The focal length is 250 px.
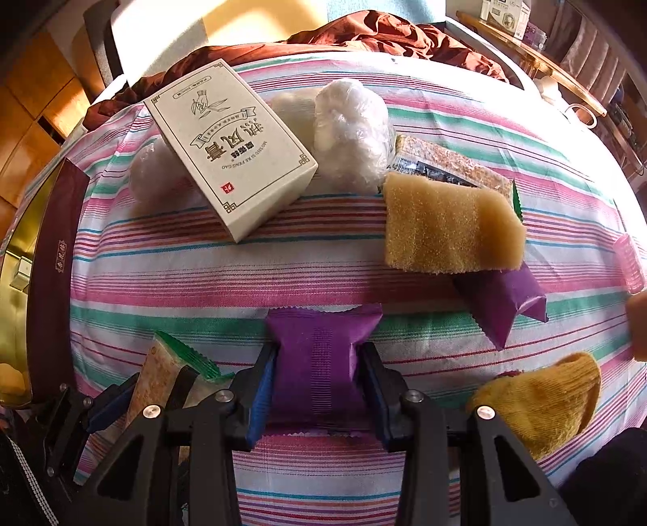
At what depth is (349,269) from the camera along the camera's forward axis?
139 millimetres

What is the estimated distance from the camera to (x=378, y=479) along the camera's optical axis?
100mm

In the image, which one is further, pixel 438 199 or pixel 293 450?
pixel 293 450

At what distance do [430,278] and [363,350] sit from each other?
0.062 metres

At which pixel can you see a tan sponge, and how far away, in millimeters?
[449, 231], 88 millimeters

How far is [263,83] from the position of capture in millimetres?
206

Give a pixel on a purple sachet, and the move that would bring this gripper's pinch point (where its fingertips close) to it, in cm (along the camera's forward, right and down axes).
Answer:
(320,356), offset (-2.9, 0.0, -0.6)

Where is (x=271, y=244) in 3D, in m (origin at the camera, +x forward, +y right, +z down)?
(0.146, -0.028, -0.023)

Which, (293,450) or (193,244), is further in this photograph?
(193,244)

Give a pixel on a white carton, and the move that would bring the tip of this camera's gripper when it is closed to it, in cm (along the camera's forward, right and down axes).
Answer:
(231, 158), offset (-2.9, -4.1, -9.4)

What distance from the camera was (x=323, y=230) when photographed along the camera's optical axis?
0.148 metres

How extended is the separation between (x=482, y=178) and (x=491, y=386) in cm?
13.0

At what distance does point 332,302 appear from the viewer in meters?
0.134

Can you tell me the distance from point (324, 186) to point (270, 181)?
62 mm

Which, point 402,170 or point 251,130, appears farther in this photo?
point 402,170

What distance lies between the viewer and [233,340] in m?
0.131

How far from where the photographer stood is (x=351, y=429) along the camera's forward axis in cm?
9.2

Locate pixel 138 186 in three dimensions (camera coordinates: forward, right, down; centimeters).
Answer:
(14.4, -13.8, -7.4)

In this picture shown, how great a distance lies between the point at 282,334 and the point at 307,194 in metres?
0.094

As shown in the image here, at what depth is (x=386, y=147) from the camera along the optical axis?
11.8cm
